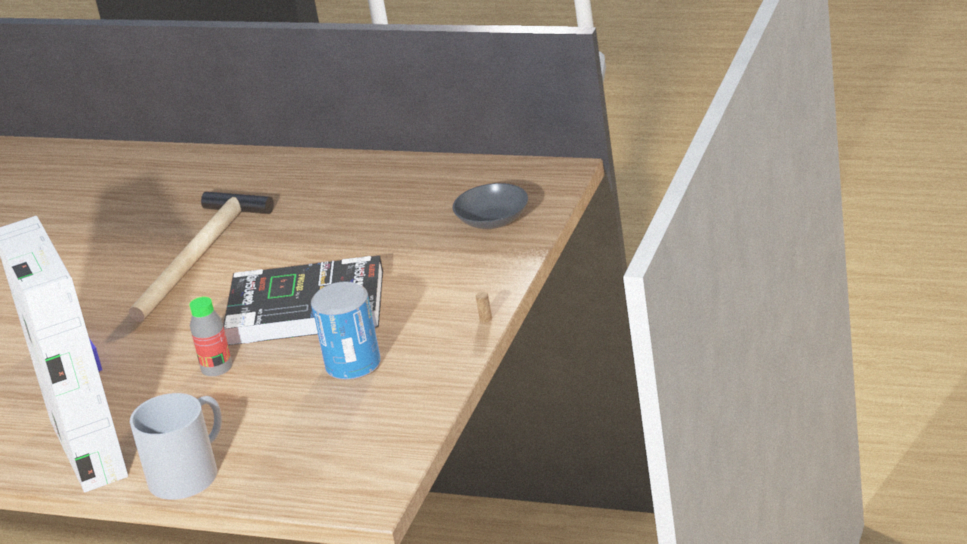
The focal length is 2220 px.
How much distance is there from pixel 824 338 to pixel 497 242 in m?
0.49

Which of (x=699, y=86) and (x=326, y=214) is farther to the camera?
(x=699, y=86)

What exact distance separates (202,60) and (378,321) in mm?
660

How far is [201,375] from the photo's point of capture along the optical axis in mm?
2952

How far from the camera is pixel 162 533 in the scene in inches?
149.20

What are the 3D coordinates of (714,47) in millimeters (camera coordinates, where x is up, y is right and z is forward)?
(511, 526, 5051)

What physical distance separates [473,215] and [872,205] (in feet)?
4.61

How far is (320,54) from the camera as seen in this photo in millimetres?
3360

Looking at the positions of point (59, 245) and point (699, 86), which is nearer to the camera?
point (59, 245)

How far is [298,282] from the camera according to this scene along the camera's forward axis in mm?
3066

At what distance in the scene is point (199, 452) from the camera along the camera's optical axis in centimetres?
270.9

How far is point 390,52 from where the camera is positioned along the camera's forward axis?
3.32m

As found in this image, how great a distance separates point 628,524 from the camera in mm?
3627

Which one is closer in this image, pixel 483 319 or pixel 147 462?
pixel 147 462

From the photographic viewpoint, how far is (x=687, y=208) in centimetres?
242.5

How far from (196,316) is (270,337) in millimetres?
134

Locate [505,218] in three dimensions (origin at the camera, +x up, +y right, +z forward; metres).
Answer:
(0.075, 0.032, 3.133)

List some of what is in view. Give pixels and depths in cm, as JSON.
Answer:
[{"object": "hammer", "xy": [200, 243], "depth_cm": 321.1}, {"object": "book", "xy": [289, 298], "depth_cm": 303.5}]
